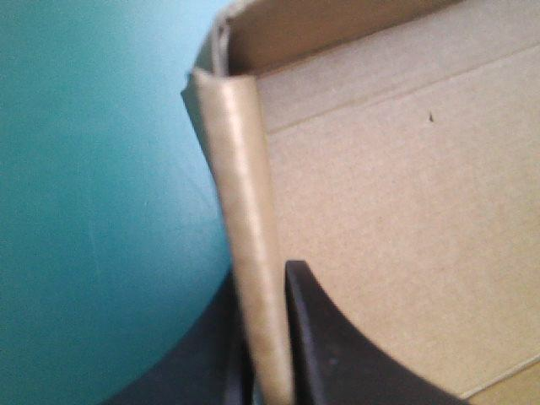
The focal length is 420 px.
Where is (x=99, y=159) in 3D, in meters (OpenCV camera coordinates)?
(-0.124, -0.017, 0.312)

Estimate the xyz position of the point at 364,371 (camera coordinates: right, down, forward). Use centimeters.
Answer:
(1.5, 3.0, 6.6)

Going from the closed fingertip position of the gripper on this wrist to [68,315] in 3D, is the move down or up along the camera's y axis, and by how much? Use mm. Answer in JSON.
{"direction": "down", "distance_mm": 57}

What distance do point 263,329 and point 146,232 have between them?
0.779 feet

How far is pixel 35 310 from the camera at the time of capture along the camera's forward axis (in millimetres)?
279

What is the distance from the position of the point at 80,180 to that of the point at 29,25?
138 mm

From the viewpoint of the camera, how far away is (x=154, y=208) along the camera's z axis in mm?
307

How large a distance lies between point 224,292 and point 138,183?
231 millimetres

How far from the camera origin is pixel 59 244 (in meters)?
0.292

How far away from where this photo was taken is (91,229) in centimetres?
29.7

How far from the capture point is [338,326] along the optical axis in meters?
0.081

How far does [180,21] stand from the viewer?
1.159 feet

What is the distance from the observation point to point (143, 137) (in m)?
0.321

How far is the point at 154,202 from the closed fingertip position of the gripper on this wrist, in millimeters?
207

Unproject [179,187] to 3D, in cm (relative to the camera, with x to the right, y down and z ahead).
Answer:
(-6.6, 0.4, 31.4)

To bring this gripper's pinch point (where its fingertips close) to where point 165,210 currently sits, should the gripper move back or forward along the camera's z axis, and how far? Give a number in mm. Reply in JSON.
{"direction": "forward", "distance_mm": 188}

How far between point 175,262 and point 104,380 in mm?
85

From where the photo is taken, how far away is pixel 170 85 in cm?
33.7

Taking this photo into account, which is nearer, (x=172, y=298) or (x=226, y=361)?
(x=226, y=361)

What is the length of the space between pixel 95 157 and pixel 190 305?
0.129 m

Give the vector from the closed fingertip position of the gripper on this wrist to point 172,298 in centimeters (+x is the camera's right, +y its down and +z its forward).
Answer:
(-6.7, 5.0, 17.2)

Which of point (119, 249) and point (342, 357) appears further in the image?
point (119, 249)

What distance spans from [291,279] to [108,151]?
9.87 inches

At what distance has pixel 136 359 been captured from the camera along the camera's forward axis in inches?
10.97
